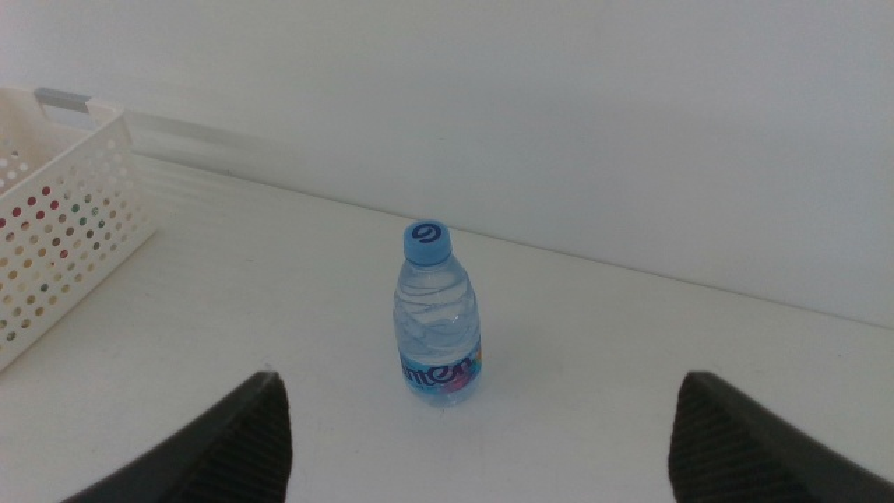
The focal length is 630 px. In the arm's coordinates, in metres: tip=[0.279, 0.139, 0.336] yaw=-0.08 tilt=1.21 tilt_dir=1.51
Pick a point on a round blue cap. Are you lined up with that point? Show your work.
Round blue cap: pixel (426, 249)
Spot straight below the gripper: below the picture
Error right in the picture ~ -0.028 m
Error up in the picture ~ 0.241 m
Picture right, in the arm's axes = (cos(yaw), sin(yaw)) = (cos(-0.08), sin(-0.08)) = (0.997, -0.080)
Picture up, in the arm's axes = (-sin(yaw), cos(yaw)) = (0.080, 0.997)
Move = error right * picture right + error up * picture up = -0.028 * (0.997, -0.080) + 0.241 * (0.080, 0.997) = (-0.009, 0.243) m
Target = tip + move = (0.279, 0.139) + (-0.009, 0.243) = (0.270, 0.382) m
Distance to move = sqrt((-0.009)**2 + 0.243**2) = 0.243 m
Lined up (within 0.02 m)? 0.243 >= 0.02, so no
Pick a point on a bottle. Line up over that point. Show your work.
Bottle: pixel (436, 305)
Spot straight below the gripper: below the picture
Error right in the picture ~ -0.025 m
Error up in the picture ~ 0.237 m
Picture right, in the arm's axes = (cos(yaw), sin(yaw)) = (cos(-0.08), sin(-0.08)) = (0.997, -0.080)
Picture up, in the arm's axes = (-sin(yaw), cos(yaw)) = (0.080, 0.997)
Move = error right * picture right + error up * picture up = -0.025 * (0.997, -0.080) + 0.237 * (0.080, 0.997) = (-0.006, 0.238) m
Target = tip + move = (0.279, 0.139) + (-0.006, 0.238) = (0.273, 0.377) m
Distance to move = sqrt((-0.006)**2 + 0.238**2) = 0.238 m
Already lined up (within 0.02 m)? 0.238 >= 0.02, so no
